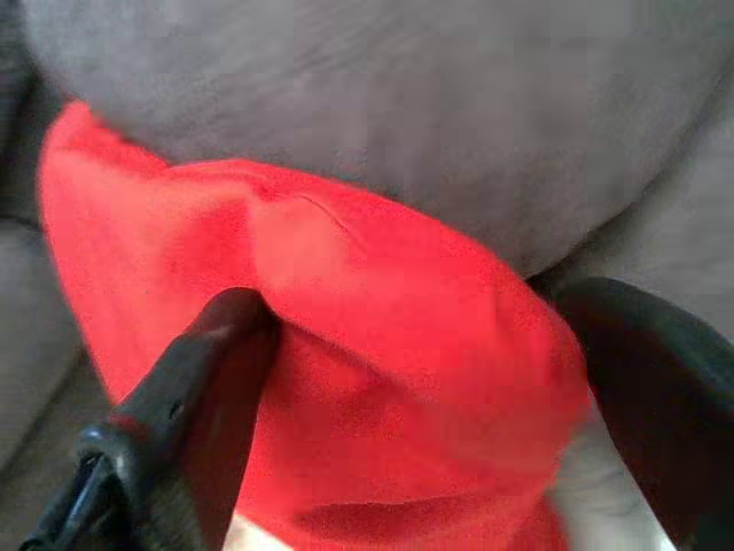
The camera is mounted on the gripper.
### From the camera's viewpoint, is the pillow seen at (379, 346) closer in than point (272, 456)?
yes

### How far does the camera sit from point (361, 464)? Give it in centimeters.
10.3 centimeters

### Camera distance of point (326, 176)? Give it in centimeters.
10.8 centimeters

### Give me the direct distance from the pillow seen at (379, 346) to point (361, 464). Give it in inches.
1.6 inches

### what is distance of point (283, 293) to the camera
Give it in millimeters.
86 millimeters

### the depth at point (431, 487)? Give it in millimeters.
102 millimeters

